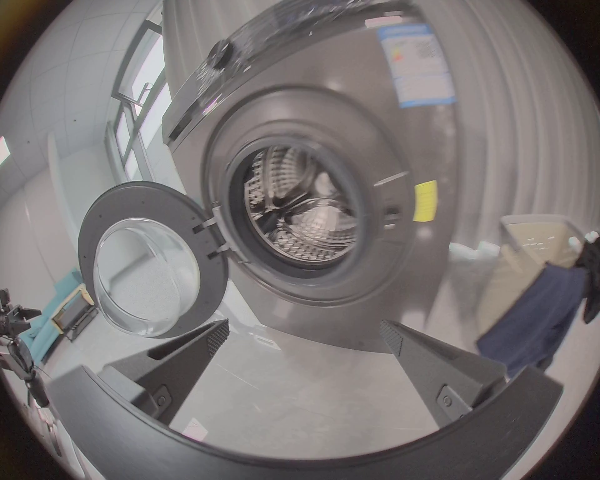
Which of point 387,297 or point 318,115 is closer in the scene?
point 318,115

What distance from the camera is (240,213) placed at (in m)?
0.402

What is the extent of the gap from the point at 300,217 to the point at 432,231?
0.495m

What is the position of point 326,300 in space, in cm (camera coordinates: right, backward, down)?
(6.2, -37.3, 14.6)

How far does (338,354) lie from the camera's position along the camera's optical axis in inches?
18.40

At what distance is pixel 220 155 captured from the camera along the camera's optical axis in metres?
0.292

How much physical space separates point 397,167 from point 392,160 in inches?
0.44

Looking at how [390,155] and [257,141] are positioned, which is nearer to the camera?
[390,155]

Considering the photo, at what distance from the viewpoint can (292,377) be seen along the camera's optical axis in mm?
431

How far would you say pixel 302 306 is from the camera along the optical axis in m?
0.423

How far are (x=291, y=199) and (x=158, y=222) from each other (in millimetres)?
453

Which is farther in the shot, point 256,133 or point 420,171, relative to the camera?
point 256,133

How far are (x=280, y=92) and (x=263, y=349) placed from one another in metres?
0.749

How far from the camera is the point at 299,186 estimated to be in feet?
1.907

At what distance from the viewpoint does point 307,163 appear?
1.665 feet

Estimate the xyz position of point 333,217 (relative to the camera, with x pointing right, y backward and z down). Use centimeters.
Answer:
(12.2, -58.1, -8.2)

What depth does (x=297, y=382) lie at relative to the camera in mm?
414

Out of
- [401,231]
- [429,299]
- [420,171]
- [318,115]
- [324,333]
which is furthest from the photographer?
[324,333]

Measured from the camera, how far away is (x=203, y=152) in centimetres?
30.0

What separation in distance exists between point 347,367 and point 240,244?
49.2 cm

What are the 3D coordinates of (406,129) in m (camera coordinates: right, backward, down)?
(0.128, -0.152, -0.133)

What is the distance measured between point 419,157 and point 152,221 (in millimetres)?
513

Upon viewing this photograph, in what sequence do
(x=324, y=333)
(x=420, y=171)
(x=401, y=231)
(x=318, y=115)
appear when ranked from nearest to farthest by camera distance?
(x=420, y=171)
(x=318, y=115)
(x=401, y=231)
(x=324, y=333)
